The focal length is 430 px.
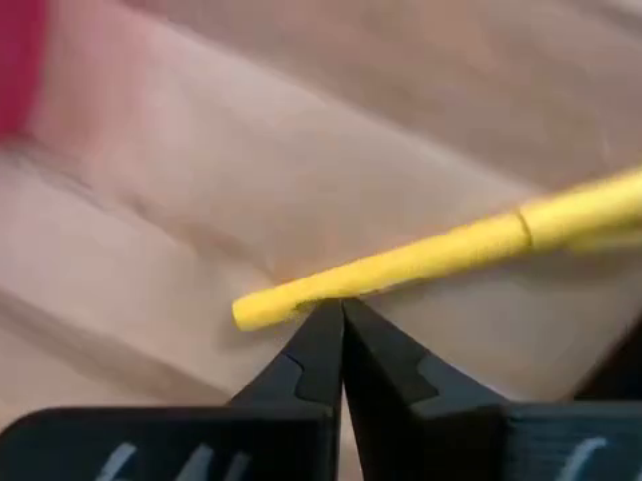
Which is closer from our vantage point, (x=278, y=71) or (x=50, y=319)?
(x=278, y=71)

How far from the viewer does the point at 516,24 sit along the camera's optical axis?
0.333ft

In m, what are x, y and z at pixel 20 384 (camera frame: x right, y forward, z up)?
(-0.097, 0.135, -0.047)

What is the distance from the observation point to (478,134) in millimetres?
108

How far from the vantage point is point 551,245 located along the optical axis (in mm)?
108

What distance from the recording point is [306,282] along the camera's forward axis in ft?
0.376

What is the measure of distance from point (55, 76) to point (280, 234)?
0.240 ft

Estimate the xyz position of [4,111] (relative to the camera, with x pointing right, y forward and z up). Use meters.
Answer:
(-0.083, 0.110, 0.034)

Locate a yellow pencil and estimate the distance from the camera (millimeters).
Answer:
(470, 241), 108 millimeters

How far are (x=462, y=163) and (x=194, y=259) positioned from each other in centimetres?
7.6

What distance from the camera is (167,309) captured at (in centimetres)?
12.5

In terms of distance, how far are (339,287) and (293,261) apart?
0.050 feet

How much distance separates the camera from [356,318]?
91mm

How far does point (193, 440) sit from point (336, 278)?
80 millimetres

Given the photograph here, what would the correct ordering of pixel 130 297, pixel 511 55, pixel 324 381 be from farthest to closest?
pixel 130 297 → pixel 511 55 → pixel 324 381

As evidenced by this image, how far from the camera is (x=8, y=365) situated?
13.4 cm

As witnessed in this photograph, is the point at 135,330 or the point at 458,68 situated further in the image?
the point at 135,330

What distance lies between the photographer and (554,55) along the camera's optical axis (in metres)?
0.103
